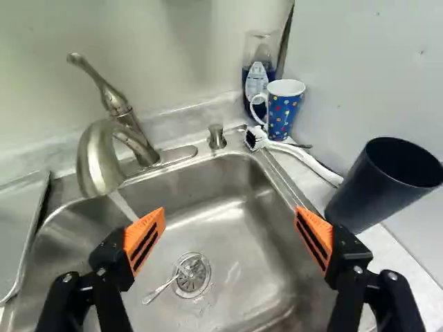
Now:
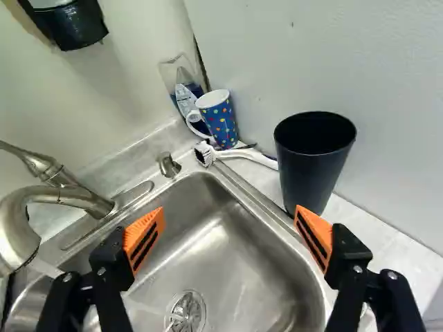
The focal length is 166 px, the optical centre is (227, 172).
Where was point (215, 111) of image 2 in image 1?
[285, 102]
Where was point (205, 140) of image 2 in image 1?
[260, 126]
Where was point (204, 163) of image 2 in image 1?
[253, 147]
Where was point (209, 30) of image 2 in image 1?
[315, 18]
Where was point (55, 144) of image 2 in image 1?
[124, 82]
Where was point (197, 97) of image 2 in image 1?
[269, 80]
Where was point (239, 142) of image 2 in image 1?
[289, 138]
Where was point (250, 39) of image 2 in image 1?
[363, 46]
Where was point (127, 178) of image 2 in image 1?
[173, 136]
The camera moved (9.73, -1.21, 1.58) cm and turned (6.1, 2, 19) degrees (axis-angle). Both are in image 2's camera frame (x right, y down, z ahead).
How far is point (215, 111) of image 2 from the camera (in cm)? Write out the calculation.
Same point in image 1: (285, 102)
Lens distortion: small
With the camera's turn undone = (285, 102) rotated by (-6.1, -2, -19) degrees = (255, 109)
Disparity in x = 255 − 215 = 40 px
Pixels from centre = 255 − 227 = 28 px
Depth = (focal length × move right − pixels from centre × move ahead) / disparity = (166 × 9.73 − 28 × 1.58) / 40 = (1615.18 − 44.24) / 40 = 1570.94 / 40 = 39.3 cm
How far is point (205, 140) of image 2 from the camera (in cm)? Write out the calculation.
Same point in image 1: (260, 126)
Lens distortion: small
With the camera's turn undone = (260, 126) rotated by (-6.1, -2, -19) degrees = (240, 137)
Disparity in x = 240 − 205 = 35 px
Pixels from centre = 240 − 227 = 13 px
Depth = (focal length × move right − pixels from centre × move ahead) / disparity = (166 × 9.73 − 13 × 1.58) / 35 = (1615.18 − 20.54) / 35 = 1594.64 / 35 = 45.6 cm
